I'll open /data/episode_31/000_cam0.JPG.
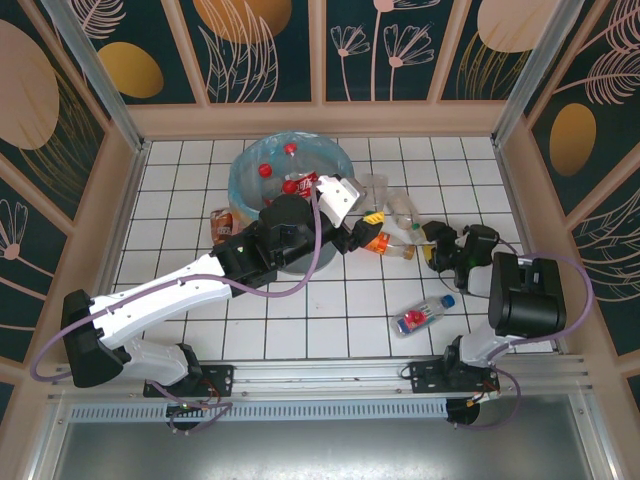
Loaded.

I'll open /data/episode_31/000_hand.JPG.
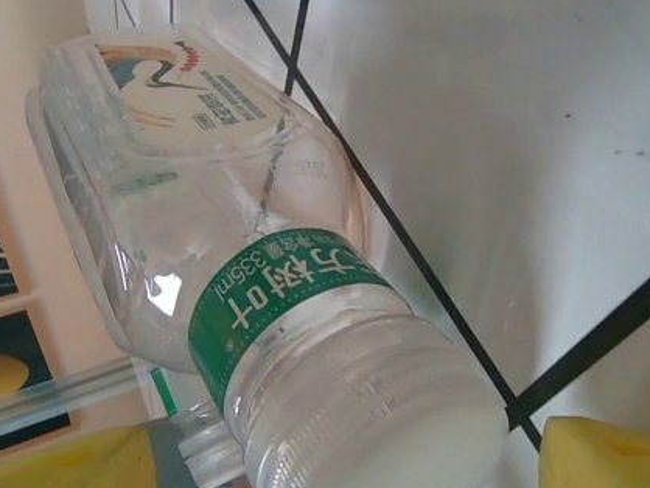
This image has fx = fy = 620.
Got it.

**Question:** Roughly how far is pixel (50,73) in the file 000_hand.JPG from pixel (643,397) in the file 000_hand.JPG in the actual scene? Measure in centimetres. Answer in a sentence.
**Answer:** I'd say 16.3 cm.

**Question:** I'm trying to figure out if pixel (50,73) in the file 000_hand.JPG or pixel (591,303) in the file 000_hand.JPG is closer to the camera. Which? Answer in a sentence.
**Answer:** It looks like pixel (591,303) in the file 000_hand.JPG is nearer.

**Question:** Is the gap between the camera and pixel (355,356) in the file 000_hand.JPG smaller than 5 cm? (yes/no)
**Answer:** no

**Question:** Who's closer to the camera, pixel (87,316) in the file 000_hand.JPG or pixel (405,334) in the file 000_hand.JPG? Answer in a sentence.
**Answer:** Pixel (405,334) in the file 000_hand.JPG is closest.

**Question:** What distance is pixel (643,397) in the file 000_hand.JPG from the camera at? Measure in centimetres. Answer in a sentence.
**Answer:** It's roughly 8.7 cm from the lens.

